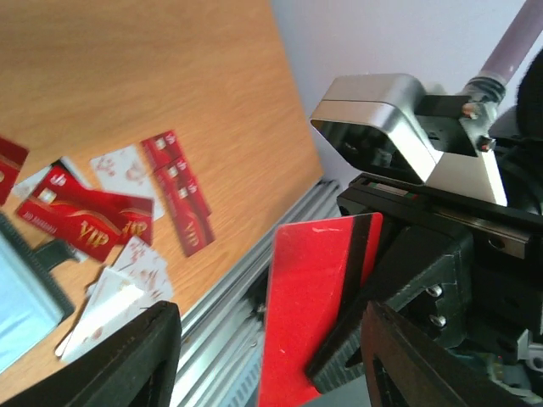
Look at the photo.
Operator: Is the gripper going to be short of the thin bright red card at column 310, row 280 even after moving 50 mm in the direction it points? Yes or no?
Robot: No.
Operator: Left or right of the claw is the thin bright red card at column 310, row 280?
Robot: Right.
